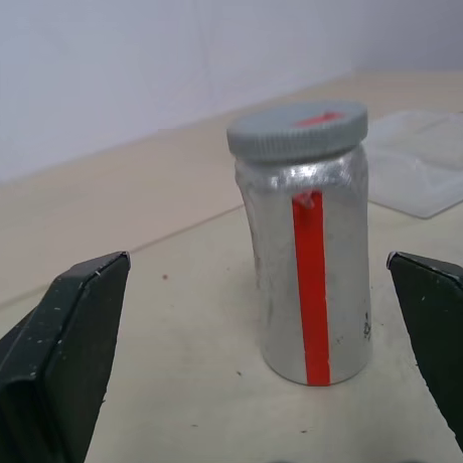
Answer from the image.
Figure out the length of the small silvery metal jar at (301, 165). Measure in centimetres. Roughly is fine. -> Roughly 12 centimetres.
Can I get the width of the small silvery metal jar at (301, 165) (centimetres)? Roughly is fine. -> Roughly 4 centimetres.
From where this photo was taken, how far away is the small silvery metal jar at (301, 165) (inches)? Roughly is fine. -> 5 inches from the camera.
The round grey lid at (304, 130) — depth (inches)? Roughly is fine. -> Somewhere near 5 inches.
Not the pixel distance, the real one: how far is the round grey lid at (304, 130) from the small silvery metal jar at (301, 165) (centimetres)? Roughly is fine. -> Approximately 1 centimetre.
